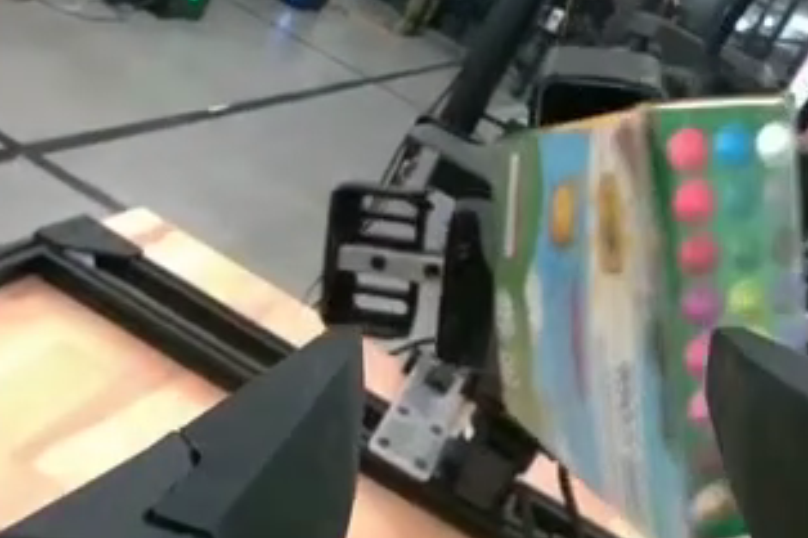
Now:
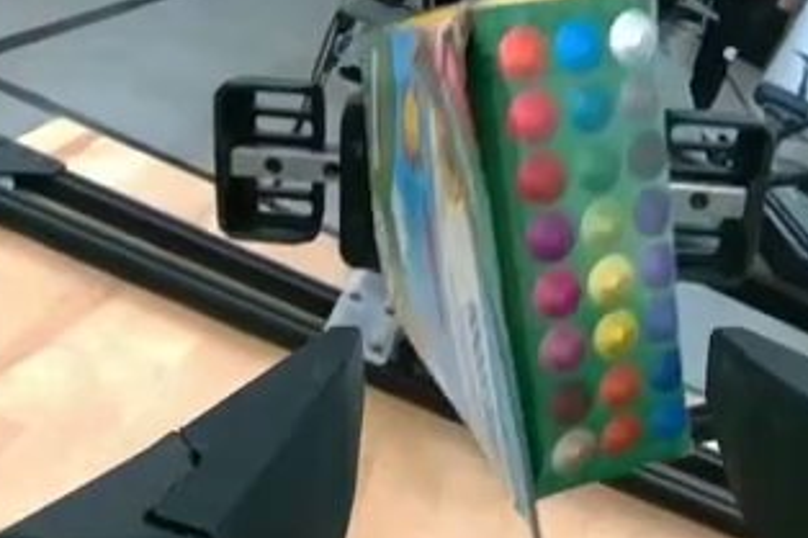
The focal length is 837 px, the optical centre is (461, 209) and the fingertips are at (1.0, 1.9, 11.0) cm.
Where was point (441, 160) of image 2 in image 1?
[600, 239]
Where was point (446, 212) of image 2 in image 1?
[600, 285]
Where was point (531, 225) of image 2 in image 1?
[687, 293]
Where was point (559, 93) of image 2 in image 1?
[716, 186]
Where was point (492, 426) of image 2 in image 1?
[634, 480]
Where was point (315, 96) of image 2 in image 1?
[420, 203]
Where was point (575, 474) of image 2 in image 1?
[711, 528]
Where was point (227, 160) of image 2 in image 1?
[335, 255]
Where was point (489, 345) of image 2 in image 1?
[643, 400]
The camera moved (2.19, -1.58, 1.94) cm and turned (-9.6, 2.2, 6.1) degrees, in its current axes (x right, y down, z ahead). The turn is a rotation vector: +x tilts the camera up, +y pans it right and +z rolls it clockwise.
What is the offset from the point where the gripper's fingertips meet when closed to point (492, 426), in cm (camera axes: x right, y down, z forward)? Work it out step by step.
Same point in image 1: (634, 480)
Lens distortion: small
With the camera's turn undone = (634, 480) rotated by (9.6, -2.2, -6.1) degrees = (614, 313)
Shift in x = 614 − 492 = 122 px
Pixels from centre = 614 − 461 = 153 px
Depth = (focal length × move right − pixels from centre × move ahead) / shift = (837 × 2.19 − 153 × 1.94) / 122 = (1833.03 − 296.82) / 122 = 1536.21 / 122 = 12.6 cm
Right of the camera = (x − centre x) × depth / focal length = (492 − 461) × 12.6 / 837 = 0.5 cm
Down from the camera = (y − centre y) × depth / focal length = (426 − 209) × 12.6 / 837 = 3.3 cm
Offset = (right, down, depth) − fingertips = (0.5, 3.3, 12.6) − (1.0, 1.9, 11.0) = (-0.5, 1.4, 1.6) cm
Would closing now pinch that exact spot? maybe
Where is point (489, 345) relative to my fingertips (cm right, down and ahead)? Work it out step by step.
Same point in image 1: (643, 400)
Lens distortion: small
With the camera's turn undone = (643, 400) rotated by (9.6, -2.2, -6.1) degrees = (617, 238)
Shift in x = 617 − 489 = 128 px
Pixels from centre = 617 − 461 = 156 px
Depth = (focal length × move right − pixels from centre × move ahead) / shift = (837 × 2.19 − 156 × 1.94) / 128 = (1833.03 − 302.64) / 128 = 1530.39 / 128 = 12.0 cm
Right of the camera = (x − centre x) × depth / focal length = (489 − 461) × 12.0 / 837 = 0.4 cm
Down from the camera = (y − centre y) × depth / focal length = (345 − 209) × 12.0 / 837 = 1.9 cm
Offset = (right, down, depth) − fingertips = (0.4, 1.9, 12.0) − (1.0, 1.9, 11.0) = (-0.6, 0.0, 1.0) cm
Would closing now pinch that exact spot? maybe
